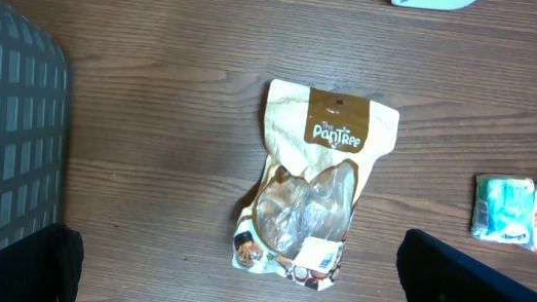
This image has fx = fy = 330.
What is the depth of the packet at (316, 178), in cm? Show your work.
Real span ≈ 21.4 cm
Opposite edges: (293, 280), (337, 93)
Span in pixels = √((337 - 293)² + (280 - 93)²) = 192 px
Distance from the camera = focal length × real span / span in pixels = 330 × 21.4 / 192 = 36.8 cm
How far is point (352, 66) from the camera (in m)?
0.395
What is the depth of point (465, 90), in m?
0.398
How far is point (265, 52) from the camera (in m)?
0.393
